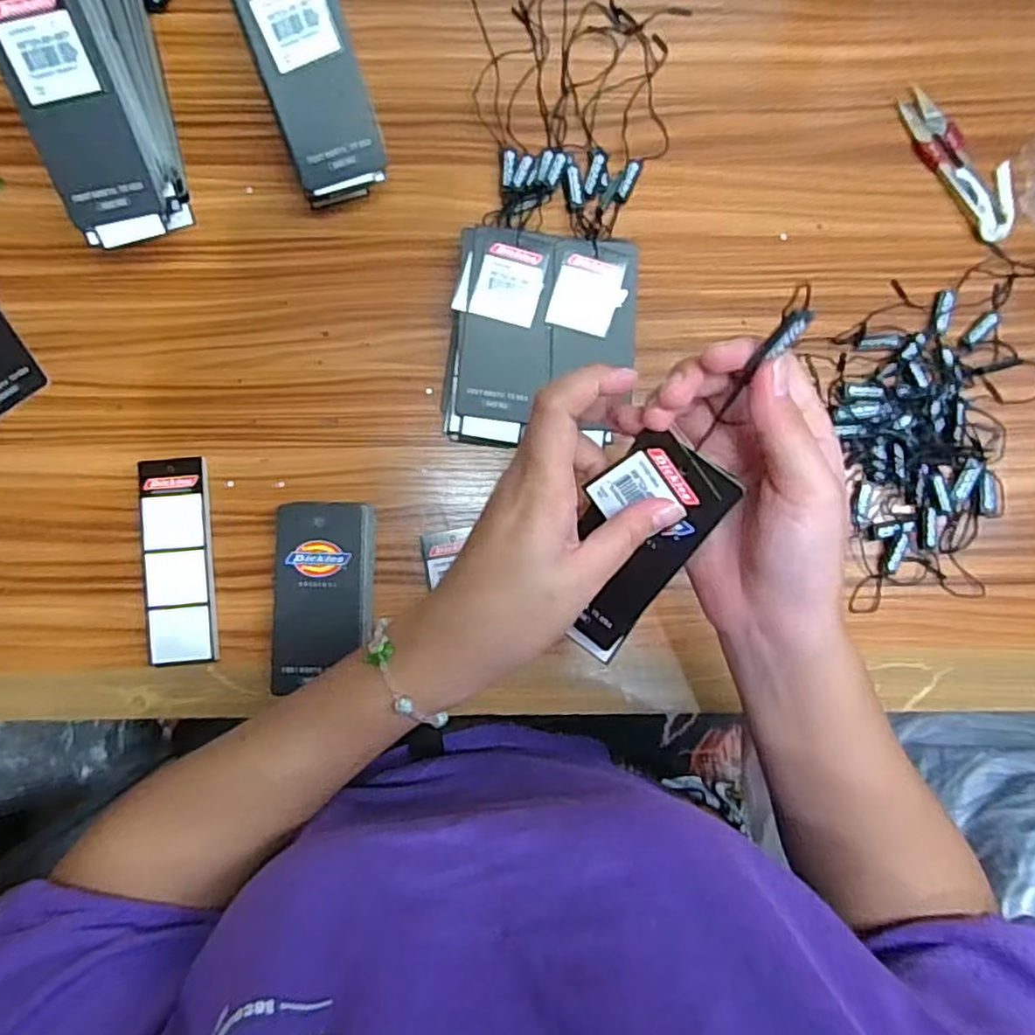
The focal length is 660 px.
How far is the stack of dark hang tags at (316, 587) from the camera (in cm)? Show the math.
Edge pixels: (298, 502), (294, 690)
True span ≈ 11.1 cm
Span in pixels = √((298 - 294)² + (690 - 502)²) = 188 px
Depth = focal length · true span / span in pixels = 660 · 11.1 / 188 = 39.0 cm
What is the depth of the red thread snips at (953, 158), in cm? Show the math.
Edge pixels: (912, 88), (1014, 228)
True span ≈ 10.8 cm
Span in pixels = √((1014 - 912)² + (228 - 88)²) = 173 px
Depth = focal length · true span / span in pixels = 660 · 10.8 / 173 = 41.2 cm
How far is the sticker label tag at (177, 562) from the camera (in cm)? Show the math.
Edge pixels: (170, 459), (184, 665)
True span ≈ 12.2 cm
Span in pixels = √((184 - 170)² + (665 - 459)²) = 206 px
Depth = focal length · true span / span in pixels = 660 · 12.2 / 206 = 39.1 cm
